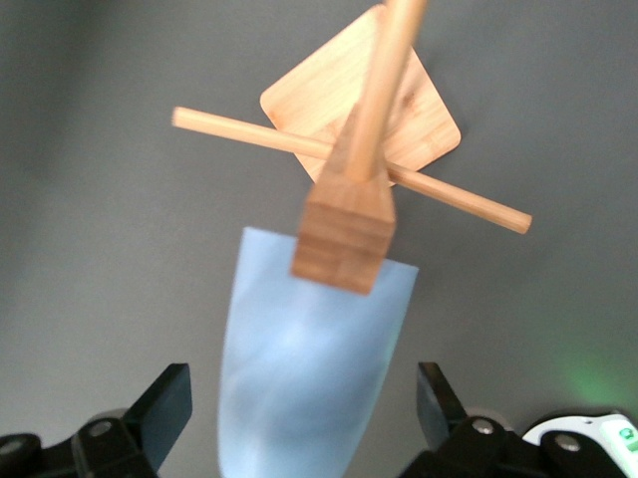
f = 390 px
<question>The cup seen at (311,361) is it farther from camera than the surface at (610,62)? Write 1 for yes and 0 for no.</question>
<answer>0</answer>
